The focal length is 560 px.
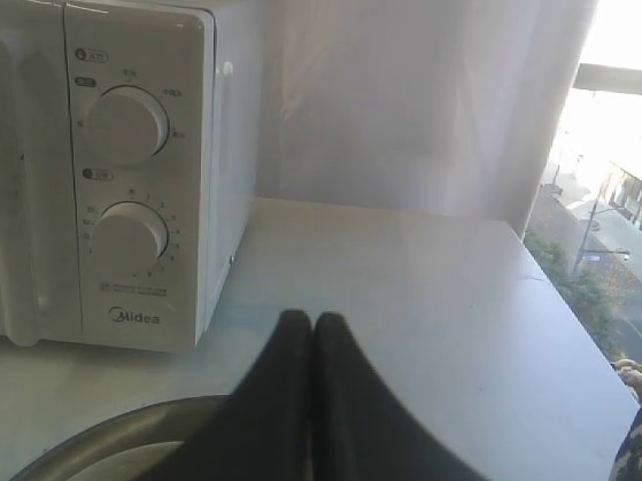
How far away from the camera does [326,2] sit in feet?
2.33

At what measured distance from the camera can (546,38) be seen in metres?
0.73

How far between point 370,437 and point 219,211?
1.230 ft

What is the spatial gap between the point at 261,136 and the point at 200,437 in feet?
2.39

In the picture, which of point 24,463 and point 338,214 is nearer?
point 24,463

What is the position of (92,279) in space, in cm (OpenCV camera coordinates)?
(-15.3, 2.6, 38.2)

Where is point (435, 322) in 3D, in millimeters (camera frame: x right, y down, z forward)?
(101, 72, 508)

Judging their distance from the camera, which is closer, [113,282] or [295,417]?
[295,417]

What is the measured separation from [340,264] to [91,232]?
0.28 m

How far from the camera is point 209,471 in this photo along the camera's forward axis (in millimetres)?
65

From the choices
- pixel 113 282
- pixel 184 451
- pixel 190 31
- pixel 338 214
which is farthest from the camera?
pixel 338 214

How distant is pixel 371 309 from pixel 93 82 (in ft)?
1.00

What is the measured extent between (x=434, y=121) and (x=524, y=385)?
1.393 ft

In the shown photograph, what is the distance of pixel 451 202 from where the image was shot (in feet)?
2.68

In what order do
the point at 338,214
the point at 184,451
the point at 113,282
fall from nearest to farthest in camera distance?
the point at 184,451
the point at 113,282
the point at 338,214

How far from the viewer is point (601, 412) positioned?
0.42 meters

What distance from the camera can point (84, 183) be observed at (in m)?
0.35

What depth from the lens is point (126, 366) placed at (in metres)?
0.42

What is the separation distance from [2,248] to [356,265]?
1.105ft

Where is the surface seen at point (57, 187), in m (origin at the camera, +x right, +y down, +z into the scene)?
(-0.164, -0.033, 0.351)

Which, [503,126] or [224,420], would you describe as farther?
[503,126]

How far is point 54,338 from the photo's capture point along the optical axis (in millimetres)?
402

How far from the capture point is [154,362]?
42.7 cm
